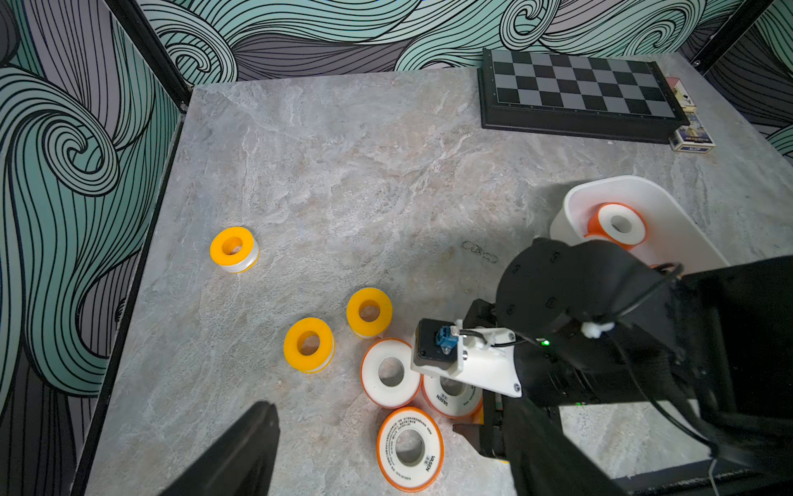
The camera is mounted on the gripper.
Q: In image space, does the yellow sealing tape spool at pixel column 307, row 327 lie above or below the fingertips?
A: The yellow sealing tape spool at pixel column 307, row 327 appears above the fingertips in the frame.
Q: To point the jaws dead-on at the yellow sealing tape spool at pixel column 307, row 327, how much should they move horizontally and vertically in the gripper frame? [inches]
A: The gripper should go 4.1 inches left and 5.8 inches down.
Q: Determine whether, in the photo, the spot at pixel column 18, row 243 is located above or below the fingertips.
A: In the photo, the spot at pixel column 18, row 243 is above the fingertips.
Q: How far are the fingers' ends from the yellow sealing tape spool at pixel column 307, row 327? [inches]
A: I estimate 10.8 inches.
